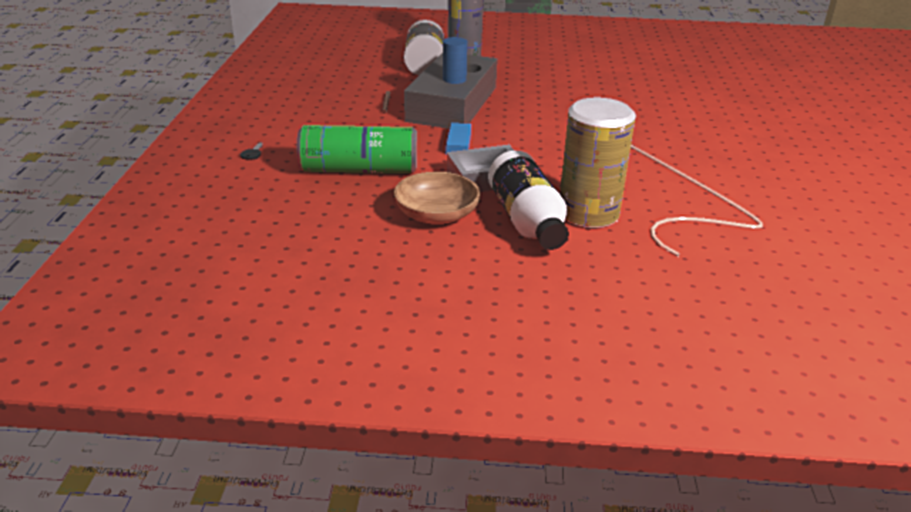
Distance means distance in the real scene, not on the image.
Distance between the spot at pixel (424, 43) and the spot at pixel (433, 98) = 7 inches
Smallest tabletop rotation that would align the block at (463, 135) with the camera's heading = 4 degrees
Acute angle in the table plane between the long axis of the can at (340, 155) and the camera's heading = 89 degrees
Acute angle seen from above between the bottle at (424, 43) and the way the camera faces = 1 degree
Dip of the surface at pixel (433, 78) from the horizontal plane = 0 degrees
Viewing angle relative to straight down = 56 degrees
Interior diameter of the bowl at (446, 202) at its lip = 3 inches
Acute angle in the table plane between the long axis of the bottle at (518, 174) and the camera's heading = 15 degrees
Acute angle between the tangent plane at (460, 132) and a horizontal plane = 1 degree
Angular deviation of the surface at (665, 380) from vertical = 90 degrees
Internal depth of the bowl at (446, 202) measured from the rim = 1 inch
